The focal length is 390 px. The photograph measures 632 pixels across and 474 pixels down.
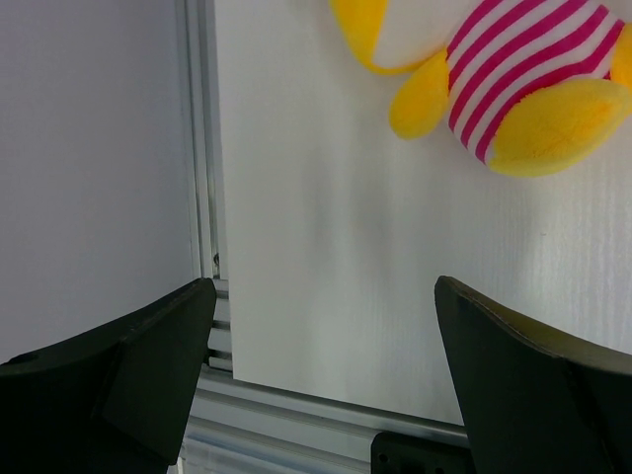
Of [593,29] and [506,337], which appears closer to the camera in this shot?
[506,337]

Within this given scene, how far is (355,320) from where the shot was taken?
28.6 cm

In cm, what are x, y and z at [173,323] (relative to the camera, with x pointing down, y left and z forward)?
(2.5, 4.2, 11.0)

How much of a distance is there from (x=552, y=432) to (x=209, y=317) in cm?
11.2

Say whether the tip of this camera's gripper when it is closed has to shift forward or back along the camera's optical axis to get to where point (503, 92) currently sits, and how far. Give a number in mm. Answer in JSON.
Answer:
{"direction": "forward", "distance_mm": 21}

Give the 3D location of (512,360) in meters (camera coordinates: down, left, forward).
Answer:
(0.028, -0.044, 0.088)

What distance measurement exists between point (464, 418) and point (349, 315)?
6.70 inches

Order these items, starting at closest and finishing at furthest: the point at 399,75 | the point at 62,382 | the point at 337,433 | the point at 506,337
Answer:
the point at 62,382 < the point at 506,337 < the point at 399,75 < the point at 337,433

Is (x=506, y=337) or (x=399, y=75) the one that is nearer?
(x=506, y=337)

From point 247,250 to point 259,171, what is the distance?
0.065 metres

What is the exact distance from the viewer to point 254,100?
0.969ft

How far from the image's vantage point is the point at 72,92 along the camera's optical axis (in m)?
0.276

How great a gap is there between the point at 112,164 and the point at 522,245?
30.7 centimetres

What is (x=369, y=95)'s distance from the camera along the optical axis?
26.0cm

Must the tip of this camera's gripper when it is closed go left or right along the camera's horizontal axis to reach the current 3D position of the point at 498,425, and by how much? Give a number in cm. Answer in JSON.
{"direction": "right", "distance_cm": 4.3}

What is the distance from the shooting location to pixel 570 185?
0.221m

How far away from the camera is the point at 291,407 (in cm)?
31.8

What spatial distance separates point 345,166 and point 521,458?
21.5 centimetres

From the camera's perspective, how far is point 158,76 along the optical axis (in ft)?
1.120

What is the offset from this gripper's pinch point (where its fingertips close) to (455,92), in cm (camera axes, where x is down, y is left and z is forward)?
(-8.9, -6.4, 3.5)

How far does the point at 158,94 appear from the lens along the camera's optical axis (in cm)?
34.2

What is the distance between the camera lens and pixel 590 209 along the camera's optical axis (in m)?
0.219

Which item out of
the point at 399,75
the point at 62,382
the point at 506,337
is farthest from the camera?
the point at 399,75

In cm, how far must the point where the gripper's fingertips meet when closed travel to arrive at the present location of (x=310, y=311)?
15.5

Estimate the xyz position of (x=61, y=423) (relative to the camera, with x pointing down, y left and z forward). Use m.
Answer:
(0.031, 0.044, 0.065)

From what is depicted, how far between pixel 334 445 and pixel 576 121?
0.278 metres

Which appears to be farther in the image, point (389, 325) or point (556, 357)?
point (389, 325)
